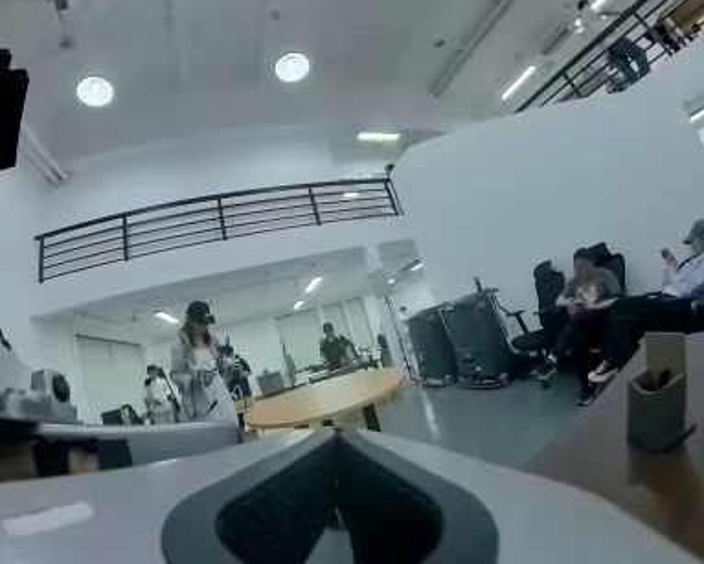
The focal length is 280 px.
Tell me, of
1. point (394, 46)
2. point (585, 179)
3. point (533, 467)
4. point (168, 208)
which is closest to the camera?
point (533, 467)

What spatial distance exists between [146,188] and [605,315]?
6185mm

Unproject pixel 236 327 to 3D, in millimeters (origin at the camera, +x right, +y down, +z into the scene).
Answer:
(-3040, 1197, 6919)

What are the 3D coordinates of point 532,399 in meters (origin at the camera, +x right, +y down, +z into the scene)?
(1.640, 1.054, 2.159)

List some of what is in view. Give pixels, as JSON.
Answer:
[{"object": "pen holder", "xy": [660, 405]}]

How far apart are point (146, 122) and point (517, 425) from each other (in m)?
6.937

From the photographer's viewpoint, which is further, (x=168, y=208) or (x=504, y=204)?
(x=168, y=208)

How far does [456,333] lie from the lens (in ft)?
10.664

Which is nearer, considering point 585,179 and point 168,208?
point 585,179

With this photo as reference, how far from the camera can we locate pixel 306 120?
5.230 meters

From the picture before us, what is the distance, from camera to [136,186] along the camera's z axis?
396.7 centimetres

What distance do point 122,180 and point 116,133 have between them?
1037 millimetres

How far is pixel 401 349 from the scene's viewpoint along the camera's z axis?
4.003 meters

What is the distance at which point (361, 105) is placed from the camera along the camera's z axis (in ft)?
18.815

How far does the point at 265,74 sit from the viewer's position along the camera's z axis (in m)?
4.713

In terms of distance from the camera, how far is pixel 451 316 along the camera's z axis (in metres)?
3.326

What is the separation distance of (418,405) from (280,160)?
475.5 cm

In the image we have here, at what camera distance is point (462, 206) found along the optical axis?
143.20 inches
